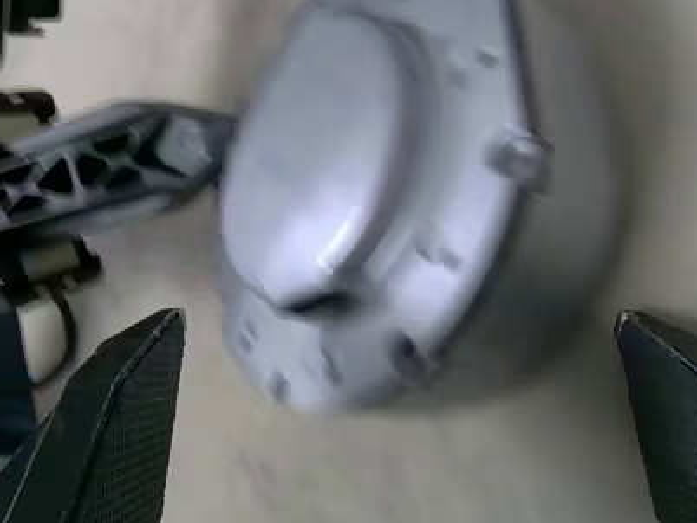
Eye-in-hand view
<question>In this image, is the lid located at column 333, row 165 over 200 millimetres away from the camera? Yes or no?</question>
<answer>no</answer>
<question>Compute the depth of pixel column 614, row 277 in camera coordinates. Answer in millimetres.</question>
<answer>109 millimetres</answer>
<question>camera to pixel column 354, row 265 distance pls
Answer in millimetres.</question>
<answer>99 millimetres</answer>
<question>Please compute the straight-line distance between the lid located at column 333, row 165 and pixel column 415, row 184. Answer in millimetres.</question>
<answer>14 millimetres</answer>
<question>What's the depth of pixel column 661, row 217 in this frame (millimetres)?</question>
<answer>107 millimetres</answer>
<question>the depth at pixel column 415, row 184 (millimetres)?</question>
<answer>96 millimetres</answer>
